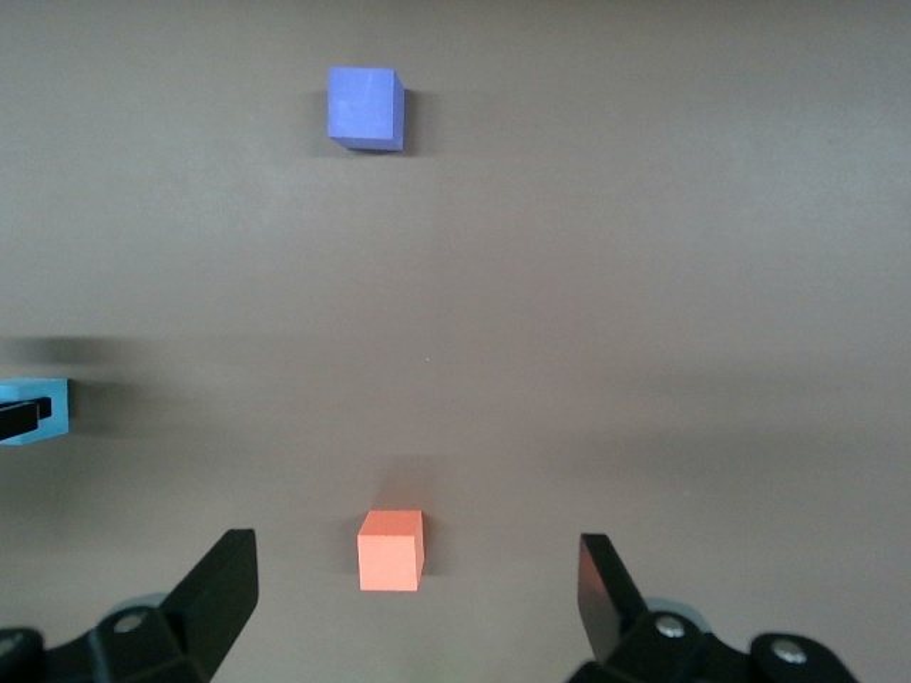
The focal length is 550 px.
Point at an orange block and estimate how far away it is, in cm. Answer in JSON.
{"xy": [390, 549], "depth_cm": 57.1}
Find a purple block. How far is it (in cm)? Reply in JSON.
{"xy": [365, 108], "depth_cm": 49.5}
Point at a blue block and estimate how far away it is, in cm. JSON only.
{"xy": [60, 404], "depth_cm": 59.4}
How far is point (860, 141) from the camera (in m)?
0.538
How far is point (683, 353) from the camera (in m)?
0.582
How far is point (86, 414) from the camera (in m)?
0.626
